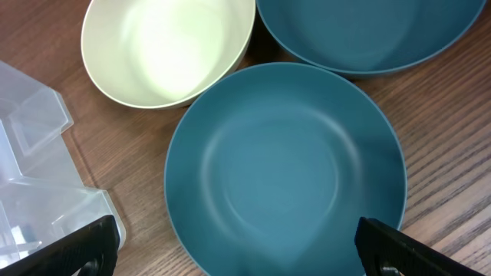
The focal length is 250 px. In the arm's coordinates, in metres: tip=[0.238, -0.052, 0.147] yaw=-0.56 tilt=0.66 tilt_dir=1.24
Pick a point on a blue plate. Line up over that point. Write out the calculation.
Blue plate: at (285, 167)
Where the gripper would land: (271, 205)
Gap right in the image ≈ 0.015 m
Gap up in the image ≈ 0.038 m
Image right, in the arm's axes = (cos(yaw), sin(yaw)) = (cos(-0.56), sin(-0.56)) = (0.847, -0.531)
Image up, in the arm's axes = (-sin(yaw), cos(yaw)) = (0.531, 0.847)
Move = gap right * image right + gap up * image up = 0.015 * (0.847, -0.531) + 0.038 * (0.531, 0.847) = (0.033, 0.024) m
New position = tip + move = (0.238, -0.052) + (0.033, 0.024) = (0.271, -0.028) m
Distance to move = sqrt(0.033^2 + 0.024^2) = 0.041 m
Lined up before the move (within 0.02 m)? 0.041 >= 0.02, so no
